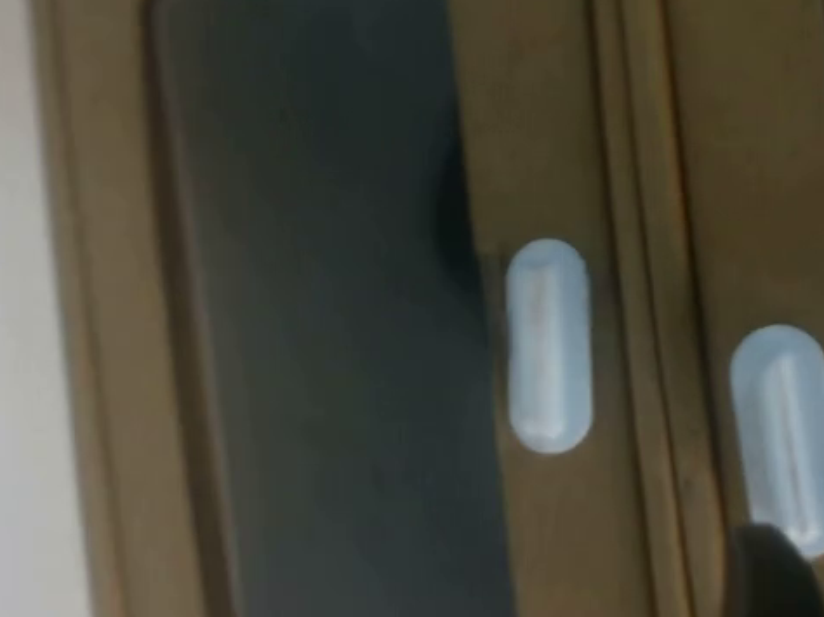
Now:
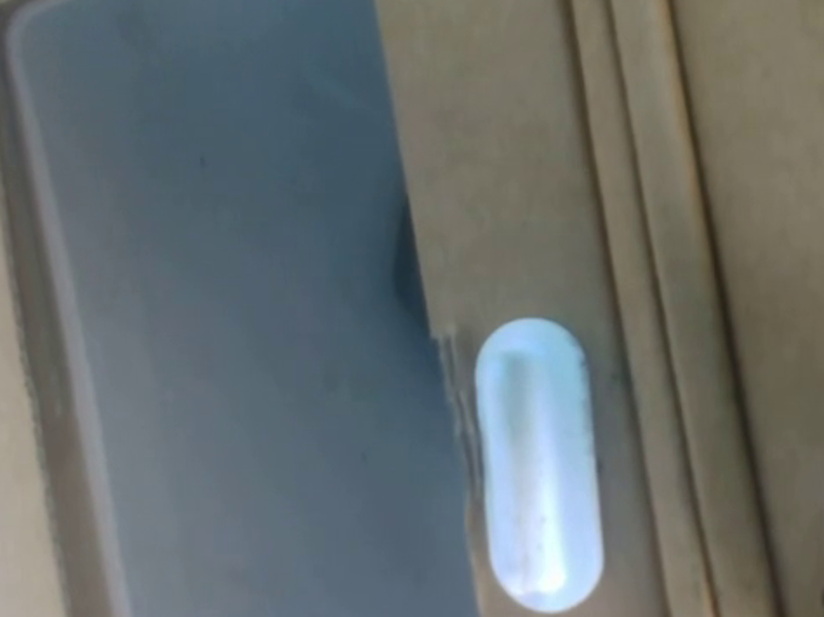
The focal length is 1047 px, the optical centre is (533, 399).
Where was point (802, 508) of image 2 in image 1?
[732, 377]
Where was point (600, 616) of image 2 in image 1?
[588, 453]
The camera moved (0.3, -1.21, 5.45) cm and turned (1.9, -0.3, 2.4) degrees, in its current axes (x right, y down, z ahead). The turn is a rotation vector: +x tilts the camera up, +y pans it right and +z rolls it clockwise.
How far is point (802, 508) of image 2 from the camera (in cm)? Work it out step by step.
Match in image 1: (732, 377)
Lens distortion: small
With the camera's turn undone = (732, 377) rotated by (-1.9, 0.3, -2.4) degrees = (737, 403)
Disparity in y = 403 - 508 = -105 px
Pixels from centre = 403 - 399 = 4 px
Depth = (focal length * move down - pixels from centre * move ahead) / disparity = (1047 * (-1.21) - 4 * 5.45) / (-105) = (-1266.87 - 21.8) / (-105) = -1288.67 / (-105) = 12.3 cm
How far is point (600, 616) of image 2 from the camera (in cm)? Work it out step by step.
Match in image 1: (588, 453)
Lens distortion: small
With the camera's turn undone = (588, 453) rotated by (-1.9, 0.3, -2.4) degrees = (597, 485)
Disparity in y = 485 - 616 = -131 px
Pixels from centre = 485 - 399 = 86 px
Depth = (focal length * move down - pixels from centre * move ahead) / disparity = (1047 * (-1.21) - 86 * 5.45) / (-131) = (-1266.87 - 468.7) / (-131) = -1735.57 / (-131) = 13.2 cm
